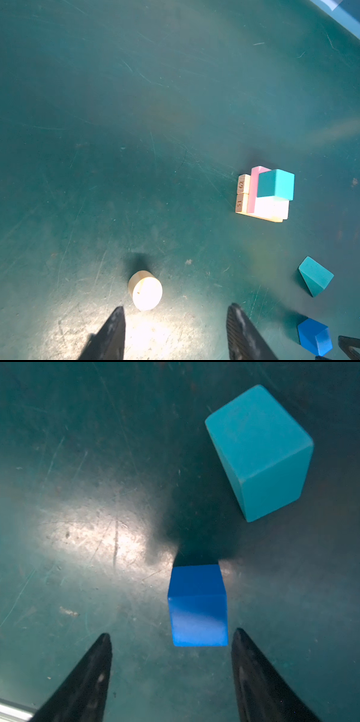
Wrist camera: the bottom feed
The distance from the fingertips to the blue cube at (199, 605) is 1 inch.
